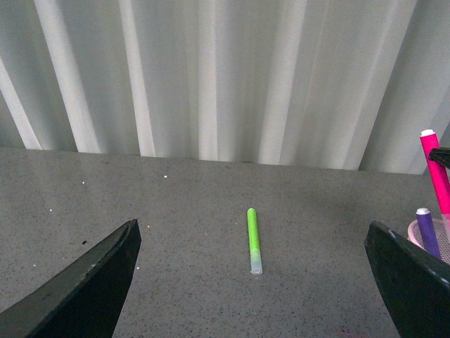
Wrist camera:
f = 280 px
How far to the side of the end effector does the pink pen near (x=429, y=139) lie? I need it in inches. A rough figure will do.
Right 9 in
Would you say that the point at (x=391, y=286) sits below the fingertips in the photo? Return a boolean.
True
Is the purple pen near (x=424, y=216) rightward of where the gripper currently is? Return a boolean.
True
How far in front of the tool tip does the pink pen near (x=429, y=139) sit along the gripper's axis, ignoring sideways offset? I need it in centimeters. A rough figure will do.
22 cm
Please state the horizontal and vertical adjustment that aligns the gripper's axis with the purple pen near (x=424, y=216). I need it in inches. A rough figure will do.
Right 10 in; down 6 in
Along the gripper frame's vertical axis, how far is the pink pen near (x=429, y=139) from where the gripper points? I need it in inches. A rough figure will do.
Down 2 in
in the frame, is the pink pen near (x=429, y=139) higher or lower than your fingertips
Higher
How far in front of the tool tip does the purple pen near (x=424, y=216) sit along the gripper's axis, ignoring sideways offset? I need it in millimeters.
205 mm
